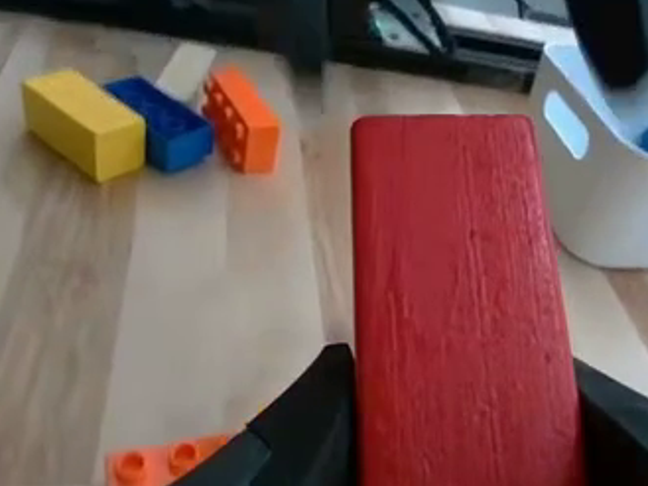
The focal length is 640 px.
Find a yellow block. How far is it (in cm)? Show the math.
Location: (79, 119)
Endpoints: (27, 81), (141, 165)
Span in pixels = sqrt((141 - 27)^2 + (165 - 81)^2) = 142 px
Real span: about 6.9 cm
Distance from the camera = focal length * real span / span in pixels = 640 * 6.9 / 142 = 31.1 cm
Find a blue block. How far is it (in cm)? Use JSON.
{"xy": [180, 132], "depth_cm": 34.6}
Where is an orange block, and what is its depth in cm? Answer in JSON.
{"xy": [241, 117], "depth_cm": 35.2}
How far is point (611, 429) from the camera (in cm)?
7.5
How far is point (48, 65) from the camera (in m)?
0.400
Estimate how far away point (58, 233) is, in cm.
29.6
